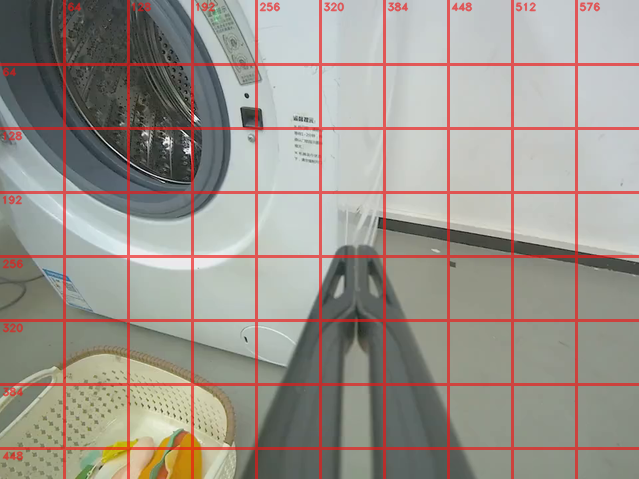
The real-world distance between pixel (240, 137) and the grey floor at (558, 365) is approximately 0.73 m.
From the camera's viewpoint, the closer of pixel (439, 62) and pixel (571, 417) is pixel (571, 417).
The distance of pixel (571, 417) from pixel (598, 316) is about 0.30 m.
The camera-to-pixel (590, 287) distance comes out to 0.78 m.
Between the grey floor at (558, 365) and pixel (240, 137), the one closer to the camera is pixel (240, 137).
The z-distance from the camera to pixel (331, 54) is 0.27 m.
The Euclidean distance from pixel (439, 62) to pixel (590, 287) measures 0.68 m.
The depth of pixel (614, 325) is 0.68 m.
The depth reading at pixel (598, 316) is 0.71 m.
